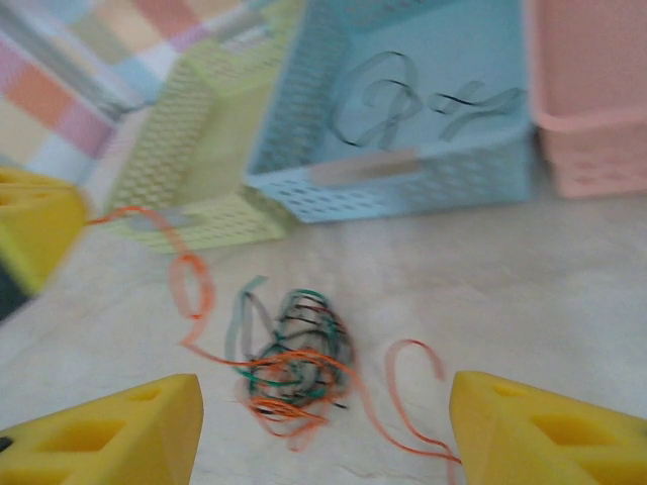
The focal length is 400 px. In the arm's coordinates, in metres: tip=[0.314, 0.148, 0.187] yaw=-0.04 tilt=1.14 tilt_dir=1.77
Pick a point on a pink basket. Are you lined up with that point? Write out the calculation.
Pink basket: at (587, 44)
Going straight down, the gripper lands at: (473, 467)
Gap right in the picture ≈ 0.157 m
Gap up in the picture ≈ 0.281 m
Picture right, in the arm's axes = (cos(yaw), sin(yaw)) = (cos(-0.04), sin(-0.04)) = (0.999, -0.040)
Picture up, in the arm's axes = (-sin(yaw), cos(yaw)) = (0.040, 0.999)
Move = gap right * picture right + gap up * picture up = 0.157 * (0.999, -0.040) + 0.281 * (0.040, 0.999) = (0.168, 0.274) m
Goal = tip + move = (0.314, 0.148) + (0.168, 0.274) = (0.482, 0.422) m
Distance to move = sqrt(0.168^2 + 0.274^2) = 0.321 m
Lined up (within 0.02 m)? 0.321 >= 0.02, so no
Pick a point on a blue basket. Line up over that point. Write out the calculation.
Blue basket: at (398, 115)
Going straight down, the gripper lands at: (473, 467)
Gap right in the picture ≈ 0.000 m
Gap up in the picture ≈ 0.297 m
Picture right, in the arm's axes = (cos(yaw), sin(yaw)) = (cos(-0.04), sin(-0.04)) = (0.999, -0.040)
Picture up, in the arm's axes = (-sin(yaw), cos(yaw)) = (0.040, 0.999)
Move = gap right * picture right + gap up * picture up = 0.000 * (0.999, -0.040) + 0.297 * (0.040, 0.999) = (0.012, 0.297) m
Goal = tip + move = (0.314, 0.148) + (0.012, 0.297) = (0.326, 0.445) m
Distance to move = sqrt(0.012^2 + 0.297^2) = 0.297 m
Lined up to begin with (within 0.02 m)? 0.297 >= 0.02, so no
